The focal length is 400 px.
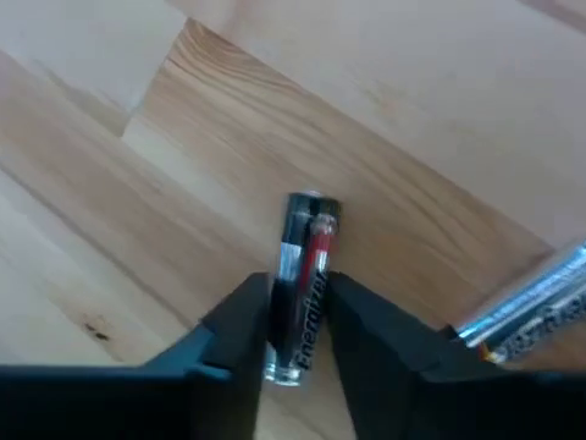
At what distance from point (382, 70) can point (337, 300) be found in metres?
0.06

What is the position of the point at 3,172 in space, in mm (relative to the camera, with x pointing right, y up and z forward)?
(-96, 16, 124)

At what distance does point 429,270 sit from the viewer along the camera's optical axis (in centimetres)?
9.7

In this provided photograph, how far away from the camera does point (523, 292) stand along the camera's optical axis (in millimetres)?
84

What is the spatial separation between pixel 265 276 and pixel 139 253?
0.04m

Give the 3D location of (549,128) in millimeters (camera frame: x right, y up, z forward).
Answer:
(56, 20, 90)

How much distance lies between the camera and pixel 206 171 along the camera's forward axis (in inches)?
4.25

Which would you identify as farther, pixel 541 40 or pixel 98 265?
pixel 98 265

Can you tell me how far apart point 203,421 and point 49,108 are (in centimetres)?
11.9

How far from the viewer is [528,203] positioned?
9.2 cm

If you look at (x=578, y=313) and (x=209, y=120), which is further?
(x=209, y=120)

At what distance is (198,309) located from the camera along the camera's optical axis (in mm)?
110

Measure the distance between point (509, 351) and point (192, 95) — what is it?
0.324 ft

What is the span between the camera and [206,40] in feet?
0.35

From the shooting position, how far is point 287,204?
0.10m

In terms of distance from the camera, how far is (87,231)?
117mm

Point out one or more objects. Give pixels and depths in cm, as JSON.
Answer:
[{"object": "silver battery", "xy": [548, 303], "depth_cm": 8.2}, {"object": "dark-and-red battery", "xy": [300, 284], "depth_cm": 9.3}]
